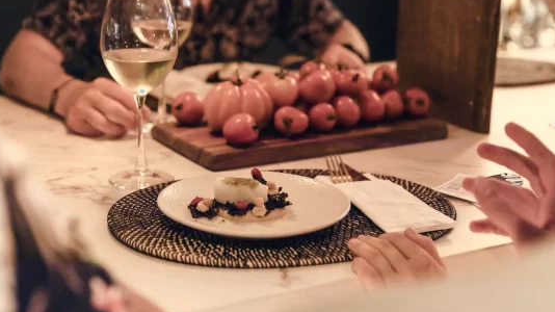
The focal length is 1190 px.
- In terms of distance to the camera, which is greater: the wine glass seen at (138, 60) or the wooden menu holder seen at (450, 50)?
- It would be the wooden menu holder.
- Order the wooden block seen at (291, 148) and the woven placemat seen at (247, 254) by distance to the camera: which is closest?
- It looks like the woven placemat is nearer.
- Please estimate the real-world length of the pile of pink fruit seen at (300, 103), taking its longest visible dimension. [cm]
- Looks like 33.8 cm.
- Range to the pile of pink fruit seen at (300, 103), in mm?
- Approximately 1595 mm.
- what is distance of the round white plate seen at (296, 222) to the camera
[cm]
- 122.9 cm, roughly.
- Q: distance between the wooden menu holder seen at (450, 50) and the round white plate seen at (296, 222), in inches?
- Roughly 21.3 in in a straight line.
